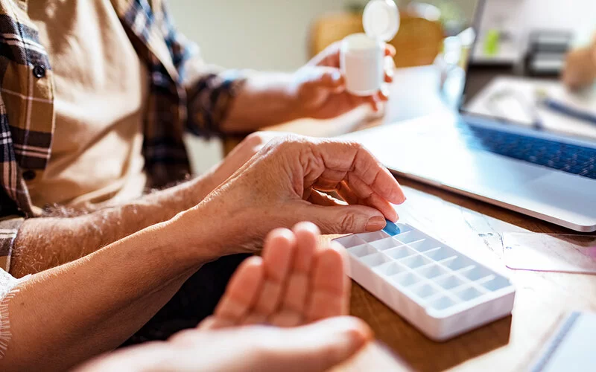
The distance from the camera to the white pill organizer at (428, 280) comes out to 45.6 centimeters.
